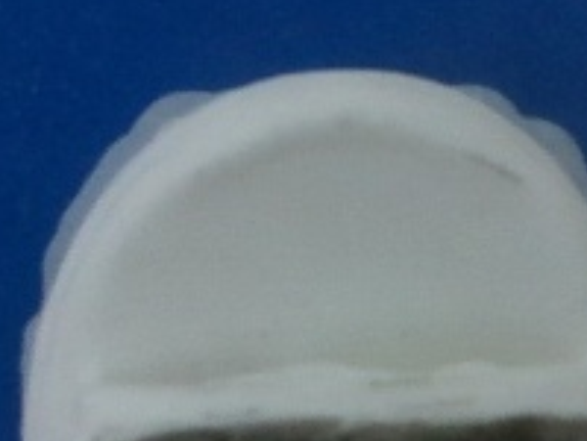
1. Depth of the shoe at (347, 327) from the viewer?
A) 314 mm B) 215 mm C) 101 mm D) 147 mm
C) 101 mm
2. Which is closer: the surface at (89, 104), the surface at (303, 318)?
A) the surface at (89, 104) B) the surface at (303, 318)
B) the surface at (303, 318)
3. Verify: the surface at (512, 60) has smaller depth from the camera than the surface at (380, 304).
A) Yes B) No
B) No
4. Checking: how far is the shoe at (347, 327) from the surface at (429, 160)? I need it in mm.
15 mm
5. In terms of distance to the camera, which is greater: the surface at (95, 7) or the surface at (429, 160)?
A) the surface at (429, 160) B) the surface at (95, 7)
B) the surface at (95, 7)
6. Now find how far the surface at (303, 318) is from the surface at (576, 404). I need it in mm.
22 mm
